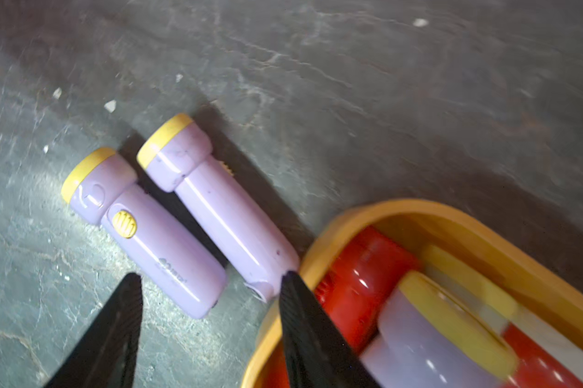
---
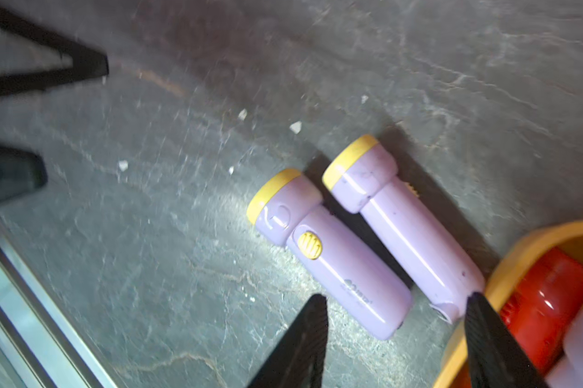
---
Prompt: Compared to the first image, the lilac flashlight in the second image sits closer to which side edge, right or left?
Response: right

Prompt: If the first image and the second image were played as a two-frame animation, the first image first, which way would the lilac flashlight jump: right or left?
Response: right

